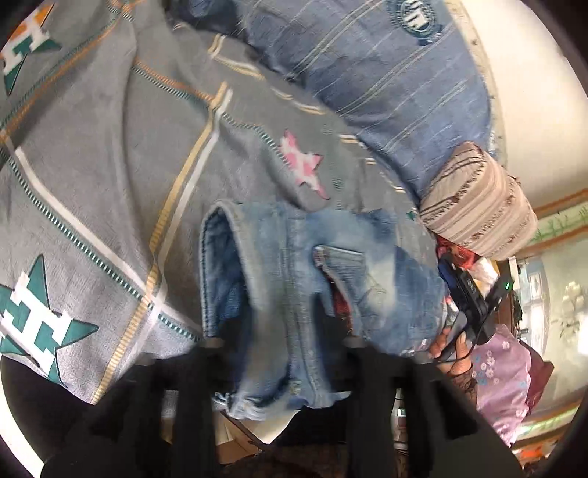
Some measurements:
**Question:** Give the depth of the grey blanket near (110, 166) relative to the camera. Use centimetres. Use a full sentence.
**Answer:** As far as I can tell, the grey blanket near (110, 166) is 11.8 centimetres from the camera.

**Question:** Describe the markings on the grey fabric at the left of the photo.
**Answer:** It has yellow, white and dark green dashed stripes, along with green stars bearing white shapes.

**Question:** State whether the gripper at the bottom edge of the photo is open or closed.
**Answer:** It is open.

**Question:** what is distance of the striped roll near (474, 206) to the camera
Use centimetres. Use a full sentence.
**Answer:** Looking through the camera, the striped roll near (474, 206) is about 47.8 centimetres away.

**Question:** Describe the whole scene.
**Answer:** A blue denim garment lies crumpled on a grey bedspread decorated with stripes and stars, with a dark gripper reaching in from the bottom edge. More blue denim fabric with a round badge is at the top, and a cream striped cushion or roll sits at the right. Further right, a hand is holding a dark device near some pink patterned fabric.

